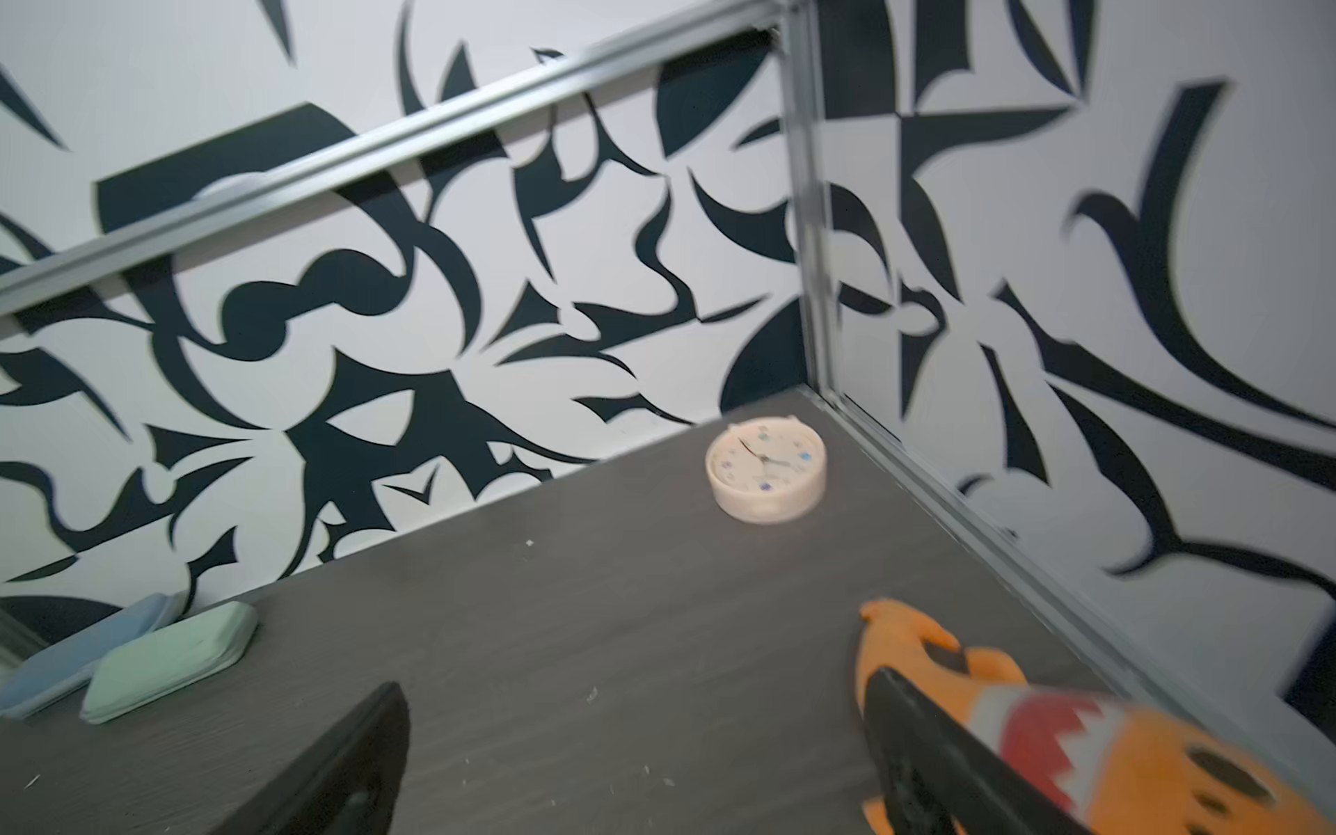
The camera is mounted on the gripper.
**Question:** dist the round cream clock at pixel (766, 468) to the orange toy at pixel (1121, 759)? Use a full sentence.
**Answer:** Going straight from the round cream clock to the orange toy covers 31.7 centimeters.

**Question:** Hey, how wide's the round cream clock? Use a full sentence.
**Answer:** Side to side, the width of the round cream clock is about 12.2 centimeters.

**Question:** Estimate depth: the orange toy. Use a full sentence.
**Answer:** The orange toy has a depth from the camera of 19.7 centimeters.

